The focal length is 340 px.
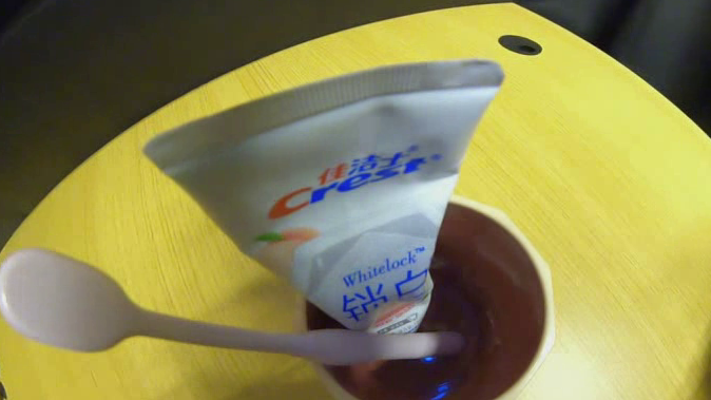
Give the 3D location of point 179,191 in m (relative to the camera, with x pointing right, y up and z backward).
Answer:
(-0.145, 0.013, -0.252)

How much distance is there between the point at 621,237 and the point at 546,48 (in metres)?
0.280

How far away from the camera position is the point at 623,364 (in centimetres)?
13.4

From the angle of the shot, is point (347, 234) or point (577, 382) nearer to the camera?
point (347, 234)

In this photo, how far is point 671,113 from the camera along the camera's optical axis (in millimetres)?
233

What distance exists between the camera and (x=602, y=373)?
0.136 metres

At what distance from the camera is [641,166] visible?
205 mm

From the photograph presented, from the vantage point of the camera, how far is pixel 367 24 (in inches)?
14.43

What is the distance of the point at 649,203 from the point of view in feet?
0.616

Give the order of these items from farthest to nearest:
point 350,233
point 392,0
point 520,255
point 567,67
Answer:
point 392,0
point 567,67
point 520,255
point 350,233

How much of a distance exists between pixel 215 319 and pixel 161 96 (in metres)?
0.257

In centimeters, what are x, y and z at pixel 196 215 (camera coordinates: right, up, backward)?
(-12.1, -0.9, -23.7)

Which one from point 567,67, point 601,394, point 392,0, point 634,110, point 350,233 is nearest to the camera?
point 350,233

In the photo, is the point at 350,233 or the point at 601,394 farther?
the point at 601,394

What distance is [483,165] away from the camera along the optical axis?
0.233m

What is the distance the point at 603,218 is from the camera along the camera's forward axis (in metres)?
0.192

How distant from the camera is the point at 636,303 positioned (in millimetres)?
154

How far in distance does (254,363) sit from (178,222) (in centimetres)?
13.2

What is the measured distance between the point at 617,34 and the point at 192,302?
76.3cm

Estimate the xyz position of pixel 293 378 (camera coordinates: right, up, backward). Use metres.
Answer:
(-0.041, -0.113, -0.167)

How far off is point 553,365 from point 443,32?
39.5cm

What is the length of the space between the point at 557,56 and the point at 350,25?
0.240 meters

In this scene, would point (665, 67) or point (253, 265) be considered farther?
point (665, 67)
